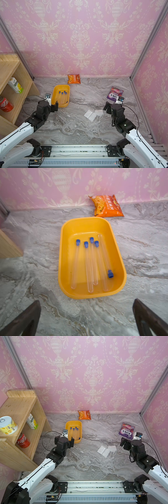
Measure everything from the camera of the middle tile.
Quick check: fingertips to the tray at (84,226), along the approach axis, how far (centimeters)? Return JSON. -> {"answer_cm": 30}
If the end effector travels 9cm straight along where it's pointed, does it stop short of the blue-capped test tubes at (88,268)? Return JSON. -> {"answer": true}
